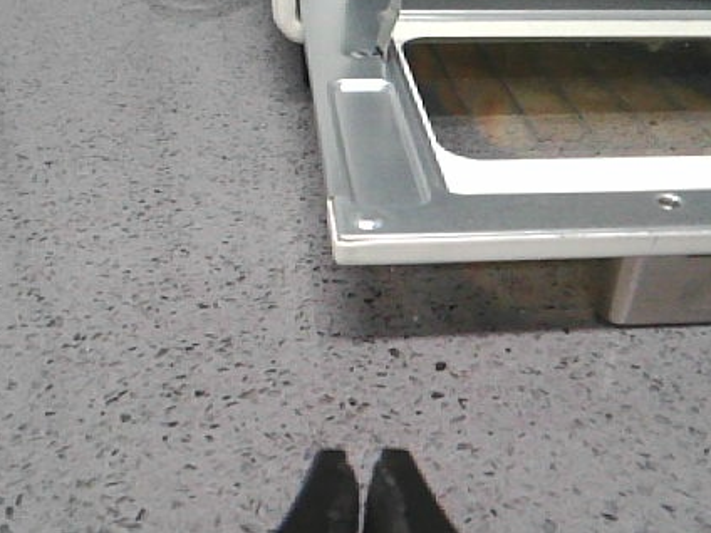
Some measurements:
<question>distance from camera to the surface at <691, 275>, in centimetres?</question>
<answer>20.8</answer>
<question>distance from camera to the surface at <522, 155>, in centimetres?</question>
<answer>30.1</answer>
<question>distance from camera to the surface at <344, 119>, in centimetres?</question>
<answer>23.5</answer>
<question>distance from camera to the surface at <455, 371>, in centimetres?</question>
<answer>20.3</answer>
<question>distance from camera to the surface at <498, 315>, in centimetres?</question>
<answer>22.2</answer>
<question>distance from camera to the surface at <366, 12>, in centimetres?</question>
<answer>30.4</answer>
